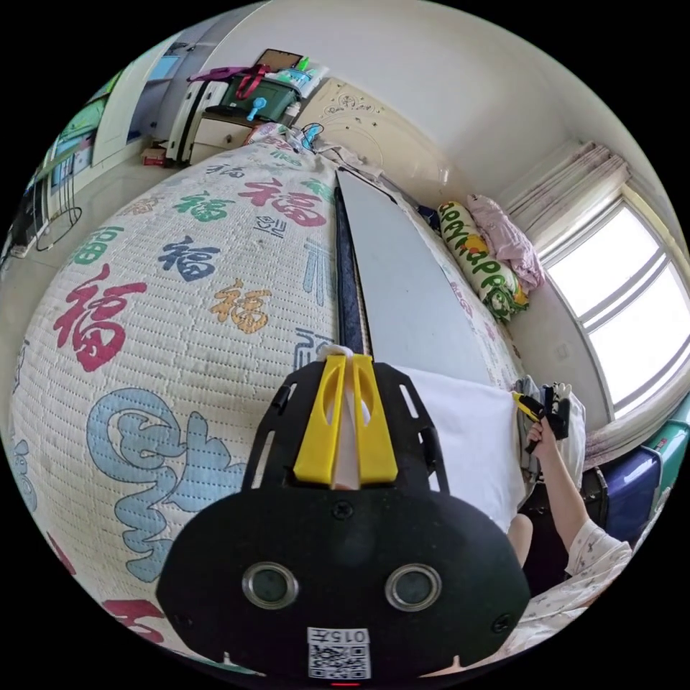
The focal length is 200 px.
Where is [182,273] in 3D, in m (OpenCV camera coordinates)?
(-0.211, -0.100, 0.195)

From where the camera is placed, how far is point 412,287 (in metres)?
0.489

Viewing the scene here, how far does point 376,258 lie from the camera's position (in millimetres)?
458

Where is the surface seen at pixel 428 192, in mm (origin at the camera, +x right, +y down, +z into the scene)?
(805, -1599, 1551)

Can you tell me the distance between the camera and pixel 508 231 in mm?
1009

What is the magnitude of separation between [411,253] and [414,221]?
0.754 m

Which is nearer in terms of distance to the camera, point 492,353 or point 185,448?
point 185,448

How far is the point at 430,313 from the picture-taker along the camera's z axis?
0.472 meters

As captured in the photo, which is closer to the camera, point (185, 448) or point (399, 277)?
point (185, 448)

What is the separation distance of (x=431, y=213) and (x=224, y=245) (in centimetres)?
191.4

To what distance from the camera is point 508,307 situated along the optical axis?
126.9 cm

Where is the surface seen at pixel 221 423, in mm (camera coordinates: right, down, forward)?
(-121, 68, 164)

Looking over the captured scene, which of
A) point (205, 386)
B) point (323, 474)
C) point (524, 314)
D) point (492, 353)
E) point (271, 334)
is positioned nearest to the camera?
point (323, 474)

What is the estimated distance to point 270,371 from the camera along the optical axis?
0.215 meters

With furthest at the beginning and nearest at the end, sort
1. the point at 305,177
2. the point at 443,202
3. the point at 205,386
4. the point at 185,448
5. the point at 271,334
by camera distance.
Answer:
the point at 443,202, the point at 305,177, the point at 271,334, the point at 205,386, the point at 185,448

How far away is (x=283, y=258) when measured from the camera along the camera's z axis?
302 millimetres

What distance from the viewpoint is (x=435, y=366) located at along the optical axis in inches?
14.70

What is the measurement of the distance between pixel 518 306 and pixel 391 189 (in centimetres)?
146.4

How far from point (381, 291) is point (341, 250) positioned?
4.90 inches

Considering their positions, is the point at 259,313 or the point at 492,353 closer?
the point at 259,313

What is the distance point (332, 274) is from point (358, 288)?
5.5 centimetres

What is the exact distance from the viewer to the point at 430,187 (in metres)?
1.510

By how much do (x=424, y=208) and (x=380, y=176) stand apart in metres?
0.505
